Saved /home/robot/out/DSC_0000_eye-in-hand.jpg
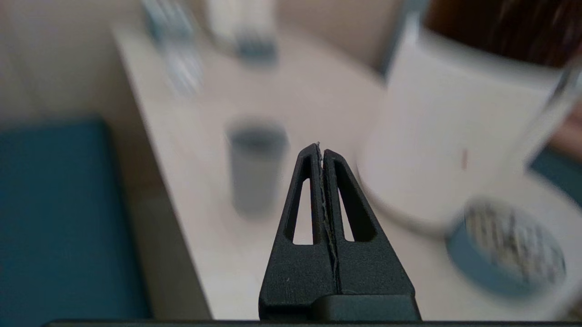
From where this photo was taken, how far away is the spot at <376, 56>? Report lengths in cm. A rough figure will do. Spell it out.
One hundred fifty-five centimetres
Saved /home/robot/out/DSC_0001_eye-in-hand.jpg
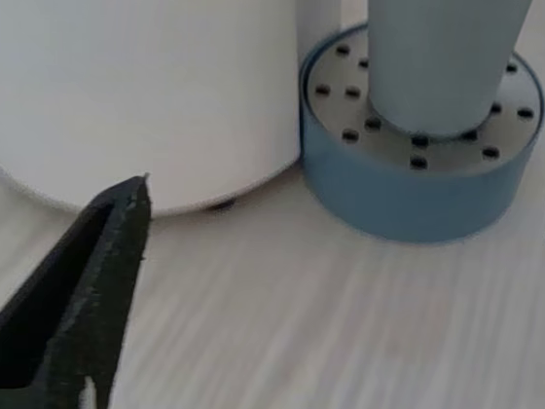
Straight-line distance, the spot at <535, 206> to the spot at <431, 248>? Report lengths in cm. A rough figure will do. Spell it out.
Six centimetres
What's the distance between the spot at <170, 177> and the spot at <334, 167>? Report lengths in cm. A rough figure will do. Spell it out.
Eight centimetres
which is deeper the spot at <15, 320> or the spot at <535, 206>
The spot at <535, 206>
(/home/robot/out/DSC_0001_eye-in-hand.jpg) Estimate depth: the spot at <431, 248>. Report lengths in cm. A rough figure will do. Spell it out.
Thirty-one centimetres
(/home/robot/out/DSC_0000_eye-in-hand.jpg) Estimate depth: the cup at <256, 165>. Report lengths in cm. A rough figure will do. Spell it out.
Thirty-five centimetres
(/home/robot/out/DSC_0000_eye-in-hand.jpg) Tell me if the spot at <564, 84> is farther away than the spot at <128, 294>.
No
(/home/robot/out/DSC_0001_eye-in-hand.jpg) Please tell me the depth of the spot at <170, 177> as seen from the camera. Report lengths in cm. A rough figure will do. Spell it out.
Thirty centimetres
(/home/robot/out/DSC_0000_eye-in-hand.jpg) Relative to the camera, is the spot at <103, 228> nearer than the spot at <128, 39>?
Yes
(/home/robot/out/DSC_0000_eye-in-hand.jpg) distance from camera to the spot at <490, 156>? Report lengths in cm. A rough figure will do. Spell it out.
Thirty-three centimetres
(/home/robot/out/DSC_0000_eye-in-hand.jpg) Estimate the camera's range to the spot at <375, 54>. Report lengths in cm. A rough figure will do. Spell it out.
One hundred fifty-four centimetres
